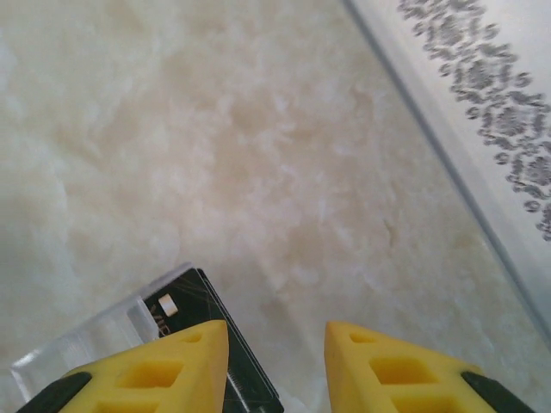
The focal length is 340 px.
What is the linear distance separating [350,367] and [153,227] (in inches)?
8.66

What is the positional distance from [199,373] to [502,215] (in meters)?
0.426

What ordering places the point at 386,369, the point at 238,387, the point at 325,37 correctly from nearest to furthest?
1. the point at 386,369
2. the point at 238,387
3. the point at 325,37

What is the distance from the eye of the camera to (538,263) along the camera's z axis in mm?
373

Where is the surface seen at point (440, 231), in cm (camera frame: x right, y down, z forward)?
(17.5, 2.3, 35.9)

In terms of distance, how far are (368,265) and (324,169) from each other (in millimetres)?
100

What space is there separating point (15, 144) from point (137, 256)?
12.0 cm

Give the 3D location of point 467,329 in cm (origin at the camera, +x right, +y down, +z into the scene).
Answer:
(18.9, 11.7, 32.9)

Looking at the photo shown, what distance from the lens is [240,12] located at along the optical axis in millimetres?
365

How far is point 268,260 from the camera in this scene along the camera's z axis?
28.1cm

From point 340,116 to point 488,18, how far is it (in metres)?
0.172

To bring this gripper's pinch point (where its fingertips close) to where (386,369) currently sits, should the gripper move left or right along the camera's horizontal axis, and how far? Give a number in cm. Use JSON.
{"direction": "right", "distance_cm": 2.3}

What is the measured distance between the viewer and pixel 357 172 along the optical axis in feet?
1.135

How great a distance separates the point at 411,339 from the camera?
303mm

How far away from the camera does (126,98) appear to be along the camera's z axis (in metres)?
0.285

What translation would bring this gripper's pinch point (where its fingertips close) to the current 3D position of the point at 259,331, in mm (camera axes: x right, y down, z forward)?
(-13, 58, 166)

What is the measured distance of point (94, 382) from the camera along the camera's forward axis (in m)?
0.061

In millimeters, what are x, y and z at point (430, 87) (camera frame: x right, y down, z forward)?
(188, -149, 407)

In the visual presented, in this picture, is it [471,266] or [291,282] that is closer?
[291,282]

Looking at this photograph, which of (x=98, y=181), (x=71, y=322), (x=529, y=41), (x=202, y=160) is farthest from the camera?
(x=529, y=41)

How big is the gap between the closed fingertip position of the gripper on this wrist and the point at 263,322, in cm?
17.8

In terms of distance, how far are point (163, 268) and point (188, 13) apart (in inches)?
10.18

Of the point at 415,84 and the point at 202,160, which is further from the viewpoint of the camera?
the point at 415,84

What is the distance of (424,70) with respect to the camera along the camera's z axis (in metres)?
0.407

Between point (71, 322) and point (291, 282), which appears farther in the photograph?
point (291, 282)

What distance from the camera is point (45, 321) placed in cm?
21.5

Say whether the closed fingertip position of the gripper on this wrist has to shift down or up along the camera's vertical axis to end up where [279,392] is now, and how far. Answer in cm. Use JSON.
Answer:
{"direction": "down", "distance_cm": 10.0}
